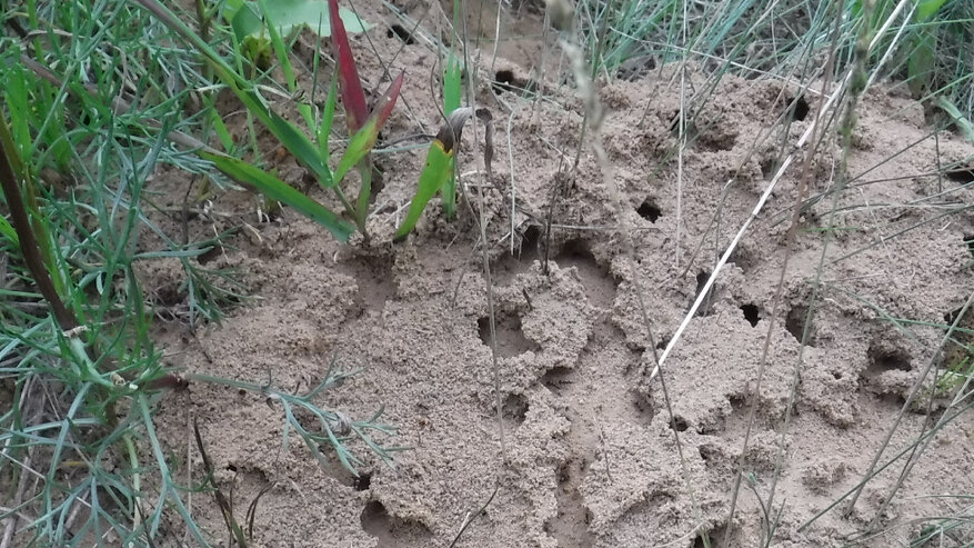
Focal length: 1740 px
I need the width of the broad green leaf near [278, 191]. approximately 0.8 cm
